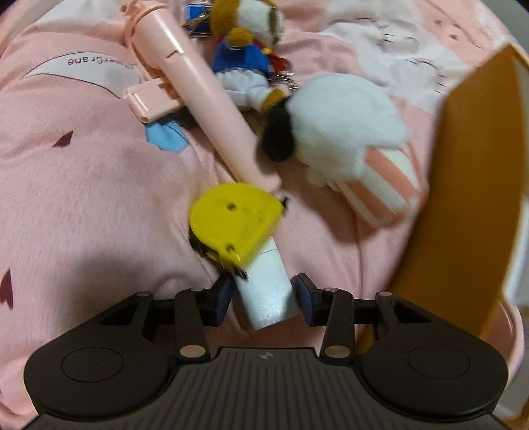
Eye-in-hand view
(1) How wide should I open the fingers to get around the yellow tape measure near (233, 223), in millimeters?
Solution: roughly 49 millimeters
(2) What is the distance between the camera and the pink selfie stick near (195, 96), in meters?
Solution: roughly 0.144 meters
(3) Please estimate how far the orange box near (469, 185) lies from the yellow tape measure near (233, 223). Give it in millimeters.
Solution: roughly 166 millimeters
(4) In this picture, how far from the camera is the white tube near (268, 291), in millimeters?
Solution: roughly 131 millimeters
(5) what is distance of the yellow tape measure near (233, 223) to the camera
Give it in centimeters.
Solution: roughly 14.3 centimeters
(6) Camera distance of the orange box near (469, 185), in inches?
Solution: roughly 5.1 inches
